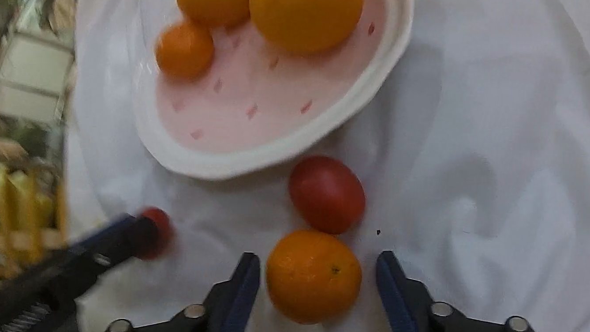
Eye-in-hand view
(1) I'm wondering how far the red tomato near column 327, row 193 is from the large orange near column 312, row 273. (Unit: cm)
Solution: 3.4 cm
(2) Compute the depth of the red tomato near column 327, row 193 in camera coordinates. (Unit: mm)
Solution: 116 mm
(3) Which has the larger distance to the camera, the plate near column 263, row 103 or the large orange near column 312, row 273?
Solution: the plate
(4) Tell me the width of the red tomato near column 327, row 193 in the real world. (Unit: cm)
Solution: 2.9 cm
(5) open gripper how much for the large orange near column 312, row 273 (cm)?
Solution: 4.1 cm
